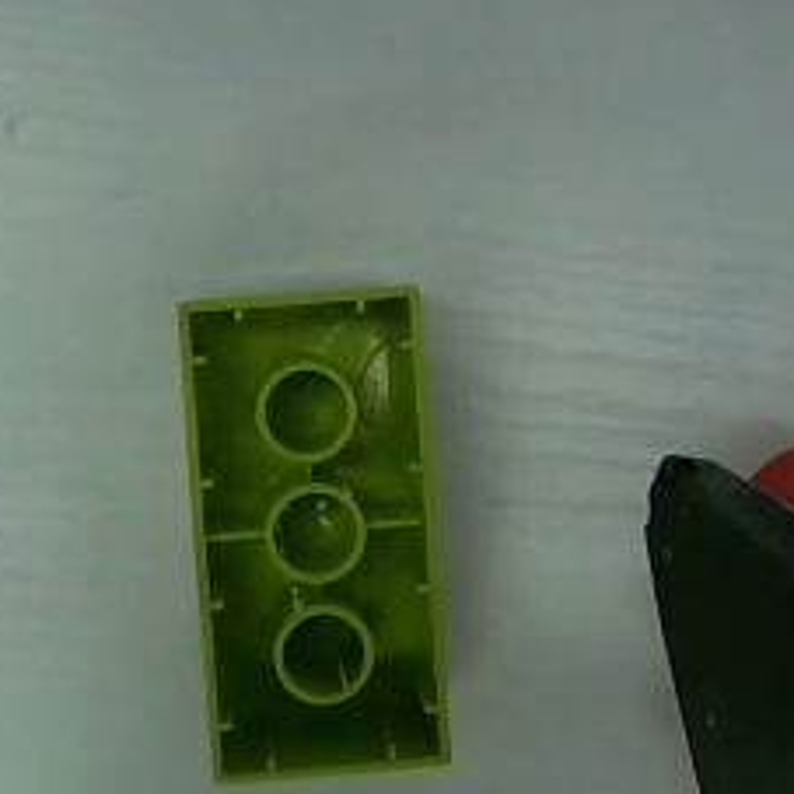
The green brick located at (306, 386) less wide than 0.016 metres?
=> no
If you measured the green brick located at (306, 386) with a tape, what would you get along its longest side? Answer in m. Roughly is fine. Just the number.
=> 0.06
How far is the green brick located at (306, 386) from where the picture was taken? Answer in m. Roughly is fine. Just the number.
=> 0.18
